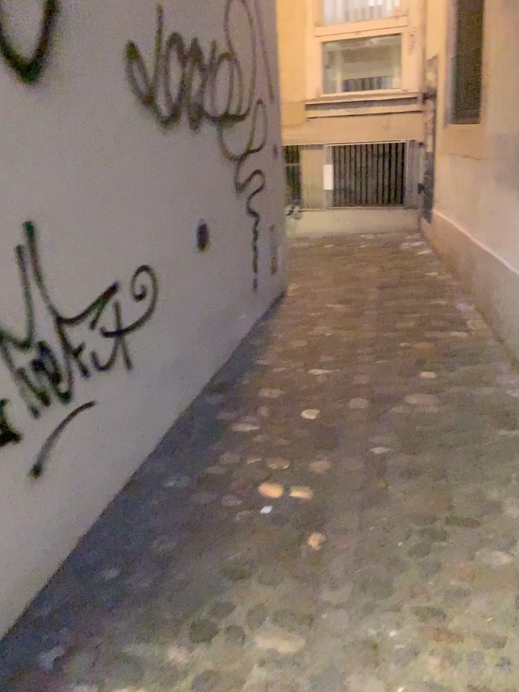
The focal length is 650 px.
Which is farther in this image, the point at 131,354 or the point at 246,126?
the point at 246,126

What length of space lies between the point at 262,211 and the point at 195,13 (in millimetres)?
1230

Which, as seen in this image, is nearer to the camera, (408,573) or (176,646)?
(176,646)

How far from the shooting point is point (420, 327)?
3477 millimetres

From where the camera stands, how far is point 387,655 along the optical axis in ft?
5.18

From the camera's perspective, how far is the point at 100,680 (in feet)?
5.09

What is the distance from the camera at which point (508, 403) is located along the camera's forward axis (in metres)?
2.65

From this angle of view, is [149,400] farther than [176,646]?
Yes

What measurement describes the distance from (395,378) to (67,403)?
5.13ft

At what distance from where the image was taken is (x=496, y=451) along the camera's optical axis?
2338 mm

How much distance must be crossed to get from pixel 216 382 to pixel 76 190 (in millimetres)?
1307

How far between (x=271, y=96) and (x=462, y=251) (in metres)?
1.54

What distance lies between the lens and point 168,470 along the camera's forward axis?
233 cm

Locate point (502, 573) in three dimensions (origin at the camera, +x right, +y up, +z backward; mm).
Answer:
(668, -625, -1798)

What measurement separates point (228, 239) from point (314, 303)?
97 centimetres

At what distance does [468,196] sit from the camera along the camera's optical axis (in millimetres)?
3908

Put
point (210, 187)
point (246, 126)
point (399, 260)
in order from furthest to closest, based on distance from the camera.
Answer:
point (399, 260) → point (246, 126) → point (210, 187)

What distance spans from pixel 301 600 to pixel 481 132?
2665 mm

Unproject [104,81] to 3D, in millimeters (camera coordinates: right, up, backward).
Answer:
(-483, 824, -1987)

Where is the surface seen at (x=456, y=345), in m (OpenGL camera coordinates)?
(0.98, 0.00, -3.22)

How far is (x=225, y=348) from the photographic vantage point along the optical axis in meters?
3.20

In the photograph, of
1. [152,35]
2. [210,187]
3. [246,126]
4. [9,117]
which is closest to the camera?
[9,117]

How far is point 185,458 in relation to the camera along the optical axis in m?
2.41
